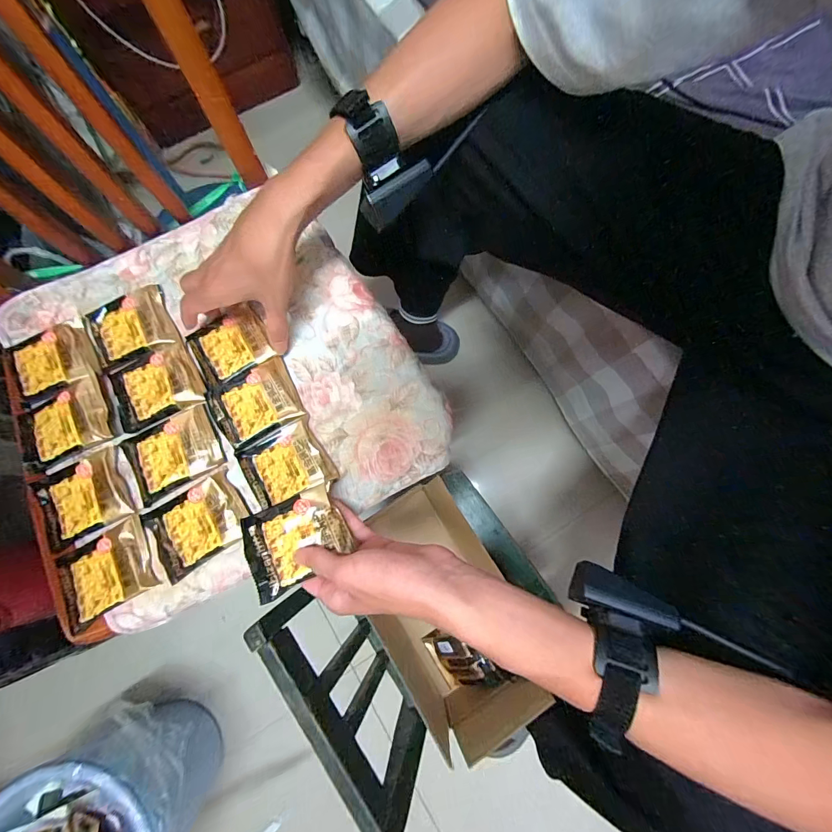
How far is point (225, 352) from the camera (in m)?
0.416
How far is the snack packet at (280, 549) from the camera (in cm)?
34.0
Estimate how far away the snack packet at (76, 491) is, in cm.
38.9
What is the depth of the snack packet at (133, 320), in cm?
42.4
